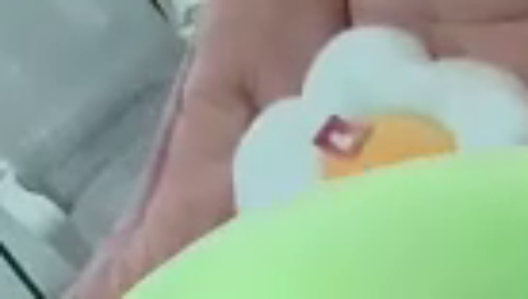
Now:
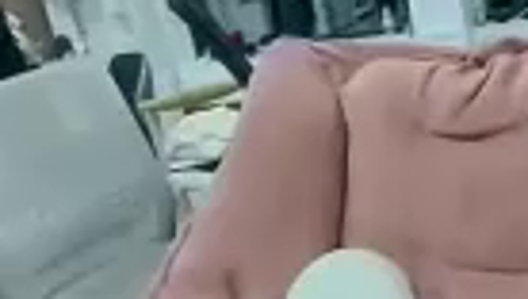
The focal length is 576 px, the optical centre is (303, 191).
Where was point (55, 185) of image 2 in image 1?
[69, 64]
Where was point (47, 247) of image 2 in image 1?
[78, 128]
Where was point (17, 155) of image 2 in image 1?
[35, 59]
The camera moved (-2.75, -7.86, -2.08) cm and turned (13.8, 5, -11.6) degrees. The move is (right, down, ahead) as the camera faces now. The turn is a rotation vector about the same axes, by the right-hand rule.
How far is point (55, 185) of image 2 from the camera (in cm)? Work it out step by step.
Match in image 1: (69, 64)
Lens distortion: too large to triangulate
Estimated depth ~ 112.2 cm
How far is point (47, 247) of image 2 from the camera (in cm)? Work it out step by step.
Match in image 1: (78, 128)
Lens distortion: too large to triangulate
Estimated depth ~ 109.8 cm
